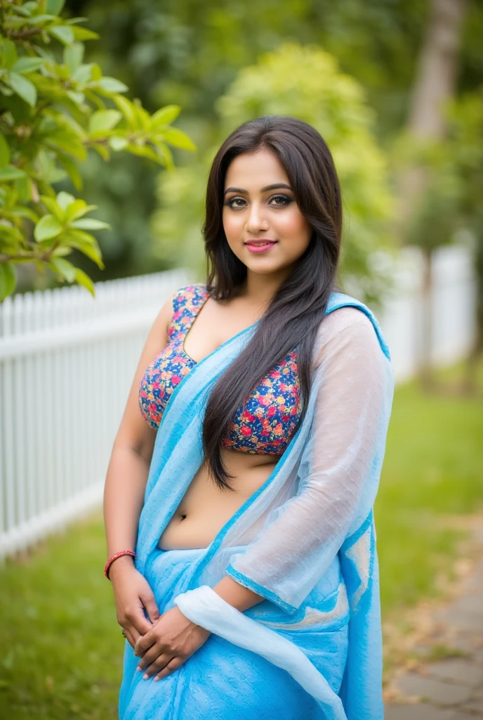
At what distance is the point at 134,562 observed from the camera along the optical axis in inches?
83.2

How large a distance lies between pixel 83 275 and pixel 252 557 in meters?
1.10

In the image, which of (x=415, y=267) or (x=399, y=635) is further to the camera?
(x=415, y=267)

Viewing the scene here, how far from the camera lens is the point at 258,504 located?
6.29ft

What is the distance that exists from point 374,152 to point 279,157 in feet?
13.9

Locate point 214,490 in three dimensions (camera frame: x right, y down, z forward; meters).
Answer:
(-0.07, 0.34, 2.02)

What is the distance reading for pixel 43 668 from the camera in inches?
129

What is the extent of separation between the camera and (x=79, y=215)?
2.36 m

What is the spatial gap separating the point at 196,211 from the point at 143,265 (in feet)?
18.1

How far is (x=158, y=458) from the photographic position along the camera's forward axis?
81.4 inches

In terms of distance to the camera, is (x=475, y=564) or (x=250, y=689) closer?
(x=250, y=689)

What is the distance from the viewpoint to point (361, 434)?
185cm

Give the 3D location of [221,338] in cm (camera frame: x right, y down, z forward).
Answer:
(-6, -6, 212)

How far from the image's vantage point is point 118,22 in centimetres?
856

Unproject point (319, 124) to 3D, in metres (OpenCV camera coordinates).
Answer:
(0.55, -1.64, 5.36)

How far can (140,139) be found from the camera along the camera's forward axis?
2.60 m

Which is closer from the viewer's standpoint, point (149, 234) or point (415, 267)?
point (415, 267)

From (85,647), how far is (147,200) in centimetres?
892

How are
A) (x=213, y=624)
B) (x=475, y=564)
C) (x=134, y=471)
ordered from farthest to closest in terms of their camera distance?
1. (x=475, y=564)
2. (x=134, y=471)
3. (x=213, y=624)

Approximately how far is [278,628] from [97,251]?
1.28 metres

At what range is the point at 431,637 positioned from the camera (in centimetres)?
384

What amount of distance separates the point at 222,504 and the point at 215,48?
851 cm

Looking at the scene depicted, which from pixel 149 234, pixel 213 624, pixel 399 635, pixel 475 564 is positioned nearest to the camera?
pixel 213 624
